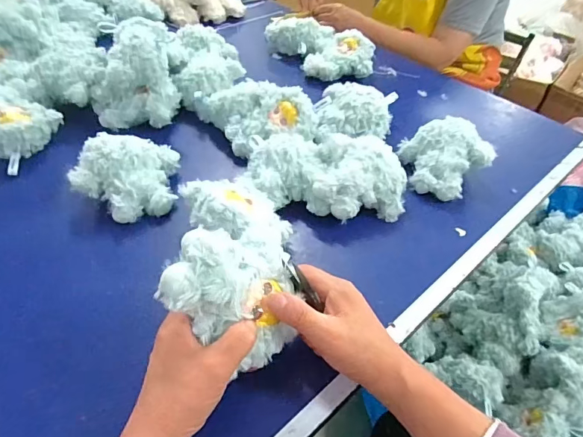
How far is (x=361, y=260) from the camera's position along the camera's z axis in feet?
1.706

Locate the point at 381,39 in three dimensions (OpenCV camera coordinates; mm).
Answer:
(201, -400, 943)

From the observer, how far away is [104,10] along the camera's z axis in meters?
0.883

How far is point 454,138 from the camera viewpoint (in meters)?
0.582

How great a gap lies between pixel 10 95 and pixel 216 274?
0.502m

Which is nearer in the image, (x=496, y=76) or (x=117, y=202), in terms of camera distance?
(x=117, y=202)

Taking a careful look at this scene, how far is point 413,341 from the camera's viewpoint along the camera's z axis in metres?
0.928

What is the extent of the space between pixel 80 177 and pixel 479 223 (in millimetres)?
503

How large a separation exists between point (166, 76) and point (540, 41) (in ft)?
4.509

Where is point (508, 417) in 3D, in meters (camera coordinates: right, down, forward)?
(0.390, 0.359, 0.759)

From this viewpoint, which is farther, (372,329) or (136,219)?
(136,219)

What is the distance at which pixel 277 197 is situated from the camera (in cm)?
52.7

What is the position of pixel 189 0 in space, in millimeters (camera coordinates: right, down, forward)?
(-229, -493, 954)

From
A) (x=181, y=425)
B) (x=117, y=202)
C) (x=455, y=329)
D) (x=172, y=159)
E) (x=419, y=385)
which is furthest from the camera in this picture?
(x=455, y=329)

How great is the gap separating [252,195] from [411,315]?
22.1 centimetres

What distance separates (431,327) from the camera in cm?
98.3

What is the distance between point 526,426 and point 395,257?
45.8 centimetres

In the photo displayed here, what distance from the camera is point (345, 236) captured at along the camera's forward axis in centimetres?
52.8

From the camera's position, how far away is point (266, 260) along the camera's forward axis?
36.5 cm

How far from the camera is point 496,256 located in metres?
1.081

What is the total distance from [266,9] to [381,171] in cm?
70.9

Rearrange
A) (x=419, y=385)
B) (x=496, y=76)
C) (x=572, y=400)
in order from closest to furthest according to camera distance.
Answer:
1. (x=419, y=385)
2. (x=572, y=400)
3. (x=496, y=76)

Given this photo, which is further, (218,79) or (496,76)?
(496,76)
